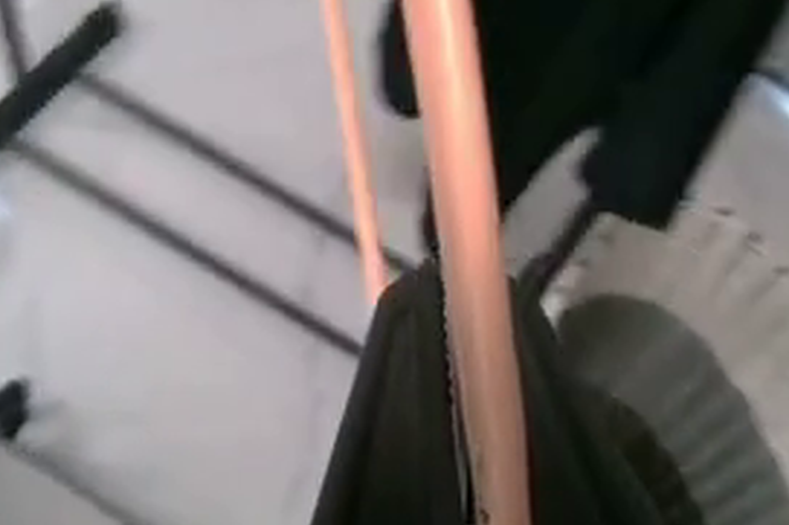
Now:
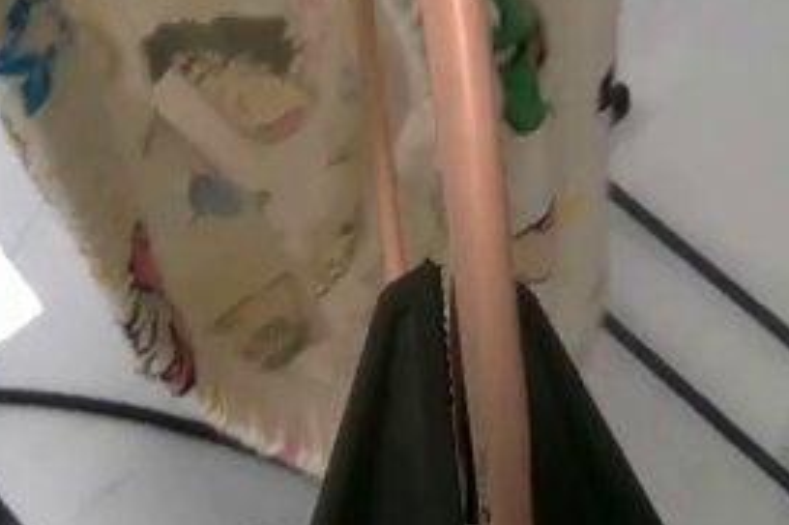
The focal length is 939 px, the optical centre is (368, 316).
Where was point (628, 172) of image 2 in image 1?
[128, 77]
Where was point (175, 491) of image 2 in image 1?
out of view
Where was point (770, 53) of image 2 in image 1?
out of view
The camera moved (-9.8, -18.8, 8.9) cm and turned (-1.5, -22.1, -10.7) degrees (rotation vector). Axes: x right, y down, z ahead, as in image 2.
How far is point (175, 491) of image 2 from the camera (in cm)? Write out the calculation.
Match in image 1: out of view, so can't triangulate
Depth by eye ~ 114.5 cm
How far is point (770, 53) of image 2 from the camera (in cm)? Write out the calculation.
Match in image 1: out of view, so can't triangulate
Depth by eye ~ 132.3 cm
